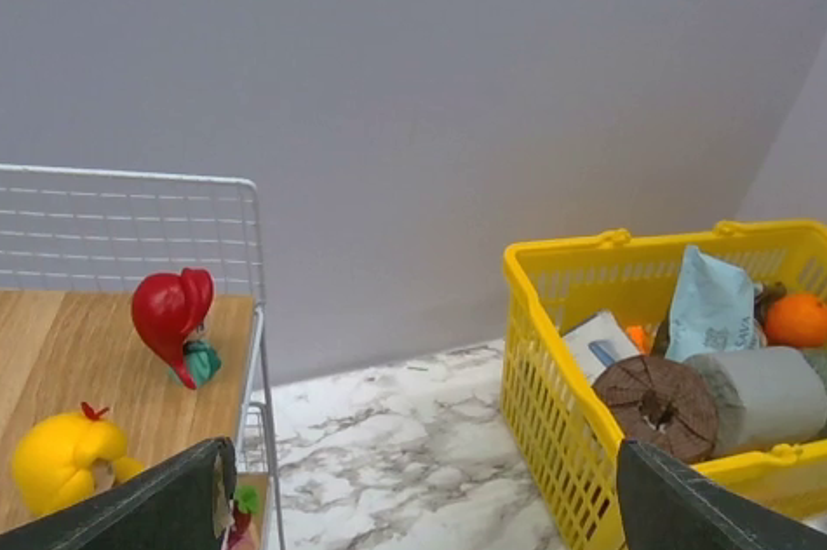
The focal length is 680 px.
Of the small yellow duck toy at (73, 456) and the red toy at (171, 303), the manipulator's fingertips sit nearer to the small yellow duck toy.
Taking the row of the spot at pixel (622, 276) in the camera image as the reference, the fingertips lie below it.
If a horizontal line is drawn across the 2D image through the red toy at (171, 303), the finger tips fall below it.
